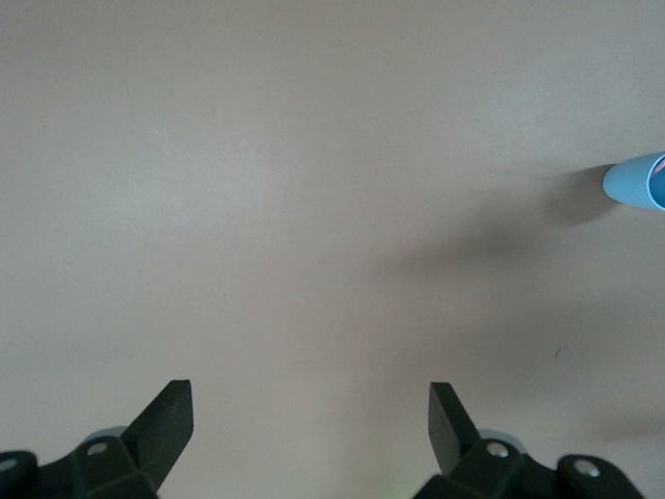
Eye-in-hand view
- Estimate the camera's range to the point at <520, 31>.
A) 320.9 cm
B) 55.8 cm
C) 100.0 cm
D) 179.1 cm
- B
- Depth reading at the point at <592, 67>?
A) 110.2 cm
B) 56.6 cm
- B
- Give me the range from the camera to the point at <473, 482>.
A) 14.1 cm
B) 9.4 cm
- B
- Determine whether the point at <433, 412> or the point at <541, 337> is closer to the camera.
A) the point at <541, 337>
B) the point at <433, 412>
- B
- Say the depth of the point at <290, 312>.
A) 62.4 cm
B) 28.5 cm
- A
